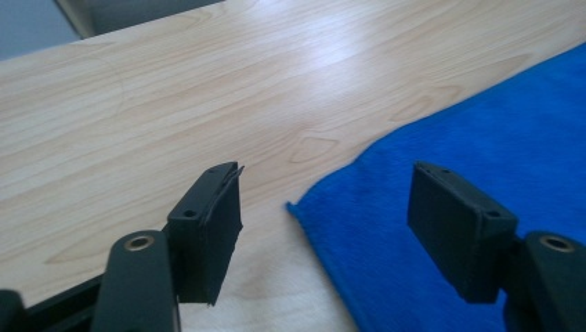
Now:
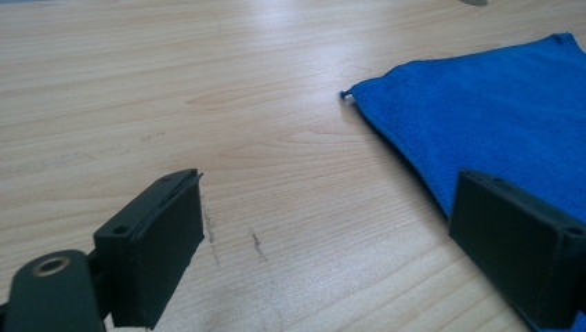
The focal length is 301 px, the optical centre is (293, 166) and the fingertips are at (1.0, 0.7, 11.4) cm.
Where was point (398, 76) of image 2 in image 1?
[374, 164]
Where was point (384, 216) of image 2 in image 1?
out of view
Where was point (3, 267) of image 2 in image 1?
out of view
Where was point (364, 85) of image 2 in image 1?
[319, 190]
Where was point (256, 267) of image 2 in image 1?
out of view
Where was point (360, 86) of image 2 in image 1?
[311, 197]
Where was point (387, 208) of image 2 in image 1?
out of view
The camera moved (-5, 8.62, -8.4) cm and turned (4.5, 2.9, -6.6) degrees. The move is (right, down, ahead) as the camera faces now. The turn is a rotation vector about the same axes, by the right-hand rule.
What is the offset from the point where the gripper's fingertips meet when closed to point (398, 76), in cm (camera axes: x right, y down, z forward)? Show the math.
Same point in image 1: (374, 164)
Lens distortion: small
Corrected for the turn = (374, 164) rotated by (-4.5, -2.9, 6.6) degrees = (357, 196)
Parallax in y = 196 - 76 = 120 px
Pixels from centre = 196 - 166 = 30 px
Depth = (focal length × move down - pixels from centre × move ahead) / parallax = (301 × 8.62 - 30 × (-8.4)) / 120 = (2594.62 - (-252)) / 120 = 2846.62 / 120 = 23.7 cm
Right of the camera = (x - centre x) × depth / focal length = (398 - 293) × 23.7 / 301 = 8.3 cm
Down from the camera = (y - centre y) × depth / focal length = (76 - 166) × 23.7 / 301 = -7.1 cm
Offset = (right, down, depth) - fingertips = (8.3, -7.1, 23.7) - (1.0, 0.7, 11.4) = (7.3, -7.8, 12.3) cm
Between the fingers? no
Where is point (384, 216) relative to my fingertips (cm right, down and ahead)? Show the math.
Same point in image 1: out of view, so can't triangulate
Depth by eye ≈ 17.1 cm
Right of the camera = (x - centre x) × depth / focal length = (384 - 293) × 17.1 / 301 = 5.2 cm
Down from the camera = (y - centre y) × depth / focal length = (216 - 166) × 17.1 / 301 = 2.8 cm
Offset = (right, down, depth) - fingertips = (5.2, 2.8, 17.1) - (1.0, 0.7, 11.4) = (4.2, 2.1, 5.7) cm
Between the fingers? no
